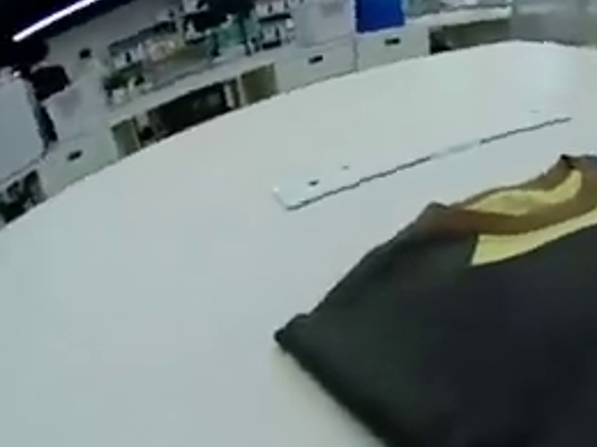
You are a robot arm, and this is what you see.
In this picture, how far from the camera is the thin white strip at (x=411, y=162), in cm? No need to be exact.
40 cm.

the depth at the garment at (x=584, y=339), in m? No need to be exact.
0.16 m.

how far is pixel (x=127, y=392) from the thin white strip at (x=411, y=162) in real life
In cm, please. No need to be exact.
28 cm.

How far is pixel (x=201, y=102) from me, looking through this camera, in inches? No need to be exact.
125 in.

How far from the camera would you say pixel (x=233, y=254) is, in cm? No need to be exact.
35 cm.

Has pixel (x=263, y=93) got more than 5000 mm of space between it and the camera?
No.

